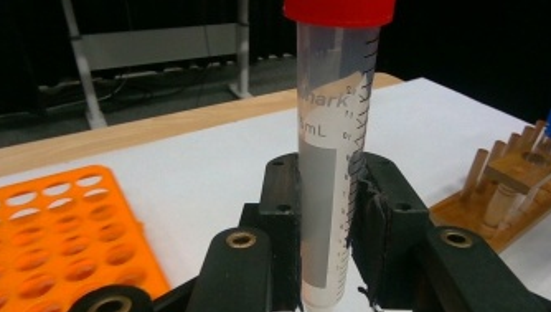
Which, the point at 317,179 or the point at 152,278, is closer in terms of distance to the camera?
the point at 317,179

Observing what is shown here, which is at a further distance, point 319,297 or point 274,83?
point 274,83

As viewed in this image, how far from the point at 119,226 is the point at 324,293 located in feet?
0.633

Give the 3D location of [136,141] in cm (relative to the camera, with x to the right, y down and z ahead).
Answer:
(-17.7, -1.8, 46.7)

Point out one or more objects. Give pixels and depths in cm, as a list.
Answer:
- orange rack (18, 246): 23.1 cm

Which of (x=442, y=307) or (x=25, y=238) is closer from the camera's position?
(x=442, y=307)

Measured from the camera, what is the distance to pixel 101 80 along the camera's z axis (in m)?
2.081

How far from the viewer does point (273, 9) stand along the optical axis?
2.383m

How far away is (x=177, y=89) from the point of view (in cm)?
207.5

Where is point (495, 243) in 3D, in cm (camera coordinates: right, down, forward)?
(19.1, 7.6, 29.6)

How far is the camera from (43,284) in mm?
209

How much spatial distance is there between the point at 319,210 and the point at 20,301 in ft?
0.656

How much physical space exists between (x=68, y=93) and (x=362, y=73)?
7.325 ft

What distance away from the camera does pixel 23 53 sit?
1.381 m

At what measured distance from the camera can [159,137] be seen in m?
0.476

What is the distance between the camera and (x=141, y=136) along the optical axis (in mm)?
476

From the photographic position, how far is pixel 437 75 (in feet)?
3.995

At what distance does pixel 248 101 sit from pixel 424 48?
921 mm
